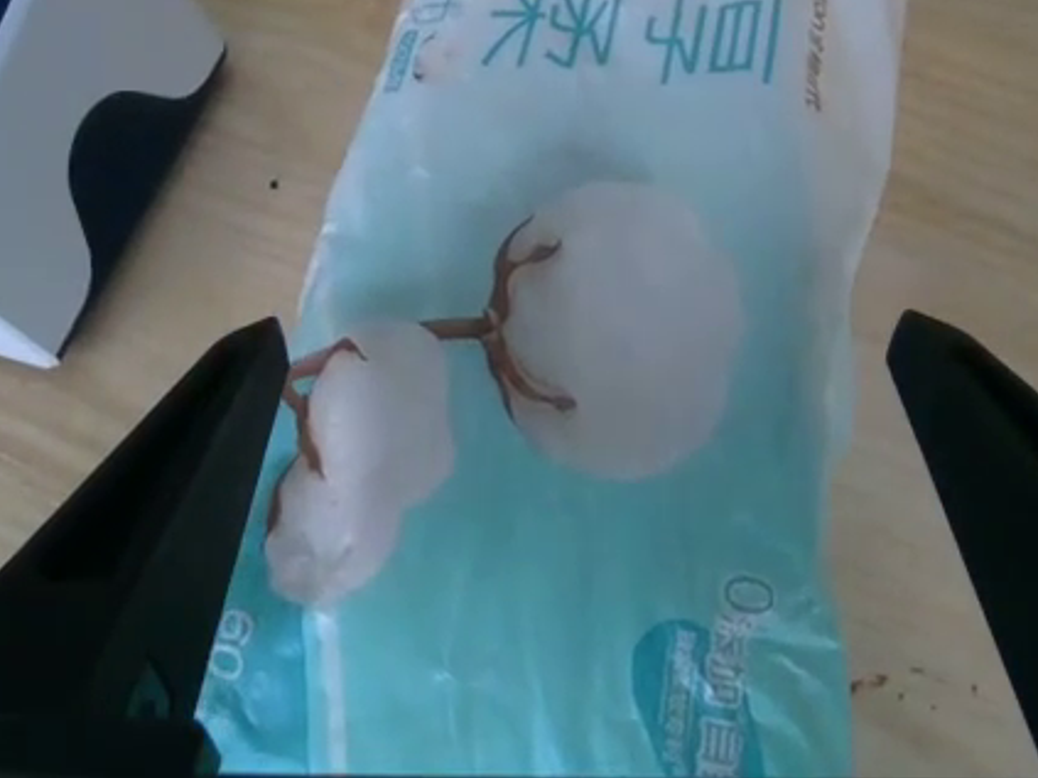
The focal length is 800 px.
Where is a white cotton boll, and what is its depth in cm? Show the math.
Position in the image: (626, 312)
Opposite edges: (506, 324), (739, 338)
Size in the image = sqrt((739 - 506)^2 + (338 - 324)^2) = 233 px
Actual size: about 3.9 cm
Depth = focal length * actual size / size in the image = 800 * 3.9 / 233 = 13.4 cm
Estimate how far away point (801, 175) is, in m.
0.143
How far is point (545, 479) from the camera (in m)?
0.126
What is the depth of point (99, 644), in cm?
6.8
